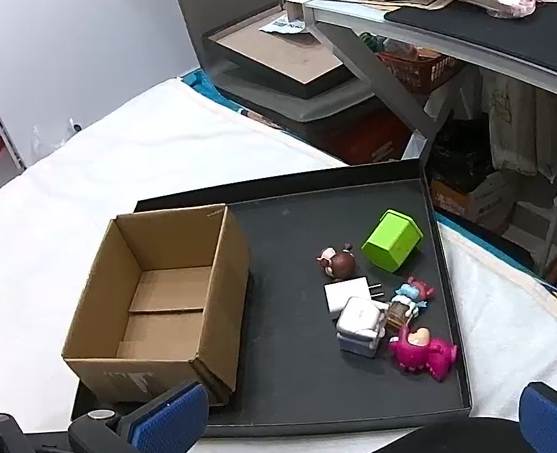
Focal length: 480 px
What depth would a depth sensor at the camera report for the brown figurine at (337,261) (cm)? Answer: 50.7
distance from camera to the grey-white cube at (361,324) (cm)? Answer: 43.0
What's the as-the-crow-flies distance from point (462,233) to the green block at (391,240) (cm)? Answer: 11.0
What's the depth to the white charger at (348,294) (cm)? Answer: 48.2
How far does the camera sit from point (468,330) (cm)? Answer: 43.2
How far is the blue figurine at (412,294) from where the picture was taken (cm)? Answer: 46.0
Has the green block at (391,240) got more than 70 centimetres of space between it and the camera? Yes or no? Answer: no
what depth is point (479,305) at
Report lengths in cm. Answer: 44.8
